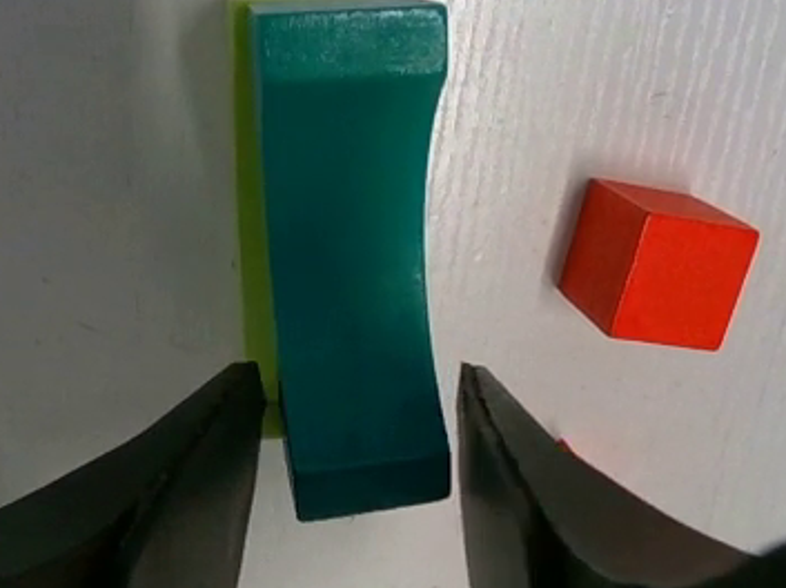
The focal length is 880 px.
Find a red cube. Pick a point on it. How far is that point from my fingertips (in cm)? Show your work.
Where the fingertips would meet: pixel (357, 384), depth ≈ 14.9 cm
Red cube: pixel (657, 261), depth ≈ 16.0 cm
Forward = object depth - fingertip depth = 16.0 - 14.9 = 1.1 cm
Right of the fingertips ≈ 5.5 cm
Down from the fingertips ≈ -2.1 cm
Total distance = √(forward² + right² + down²) = √(1.1² + 5.5² + (-2.1)²) = 6.0 cm
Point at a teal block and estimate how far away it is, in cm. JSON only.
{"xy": [352, 72], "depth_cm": 11.4}
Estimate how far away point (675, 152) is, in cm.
17.8
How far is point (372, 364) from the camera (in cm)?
13.3
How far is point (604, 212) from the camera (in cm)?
17.0
